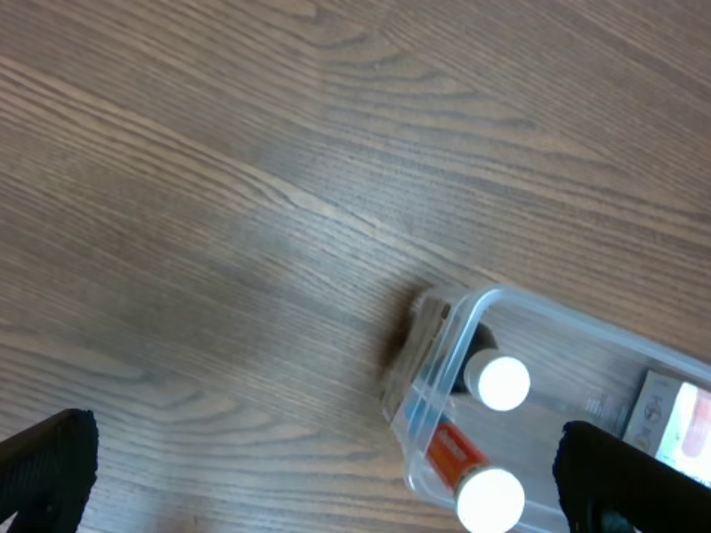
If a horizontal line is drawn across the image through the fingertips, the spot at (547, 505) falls below it.
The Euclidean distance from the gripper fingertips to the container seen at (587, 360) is 37 cm.
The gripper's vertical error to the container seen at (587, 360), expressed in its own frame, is 17 cm down.
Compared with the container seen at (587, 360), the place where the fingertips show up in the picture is lower.
